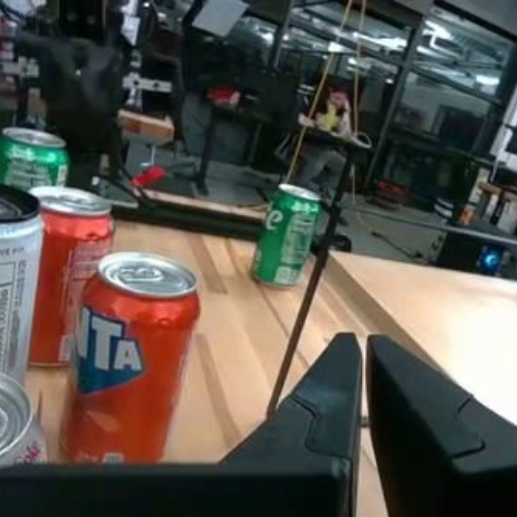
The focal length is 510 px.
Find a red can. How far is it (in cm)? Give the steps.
Pixel: (140, 307)
Edges: (75, 350), (182, 372)
Span in pixels = √((182 - 75)² + (372 - 350)²) = 109 px
Actual span ≈ 5.8 cm
Depth = focal length · actual span / span in pixels = 510 · 5.8 / 109 = 27.1 cm
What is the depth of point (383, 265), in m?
0.355
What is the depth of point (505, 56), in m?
4.643
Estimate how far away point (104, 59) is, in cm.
48.7
